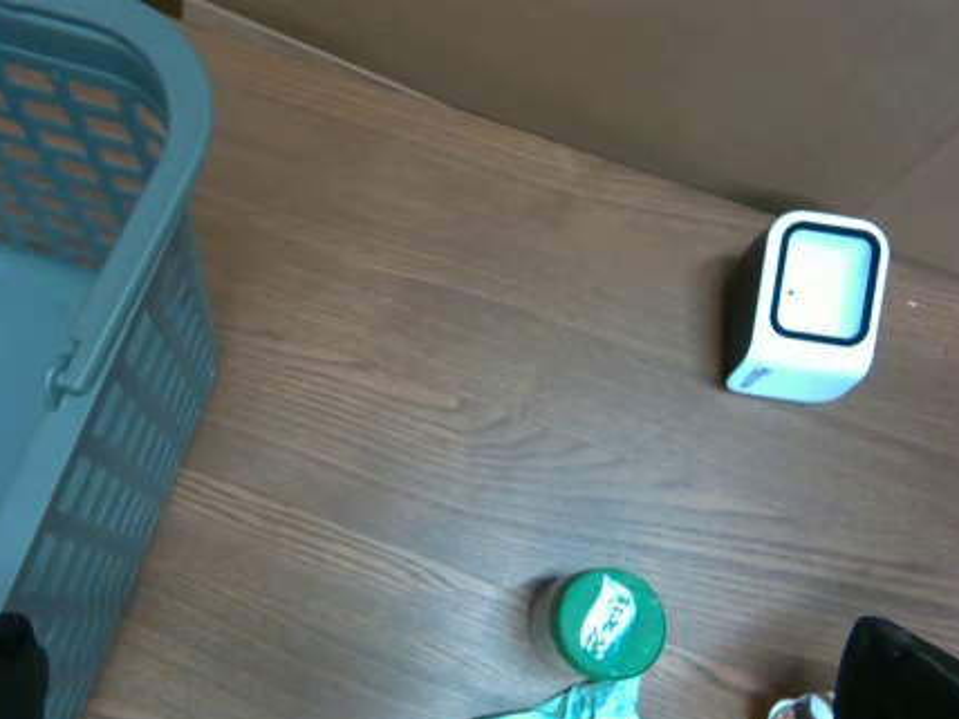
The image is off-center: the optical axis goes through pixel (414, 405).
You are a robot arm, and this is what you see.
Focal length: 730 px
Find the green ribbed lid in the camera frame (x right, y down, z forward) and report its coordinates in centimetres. (11.5, 12.6, 43.5)
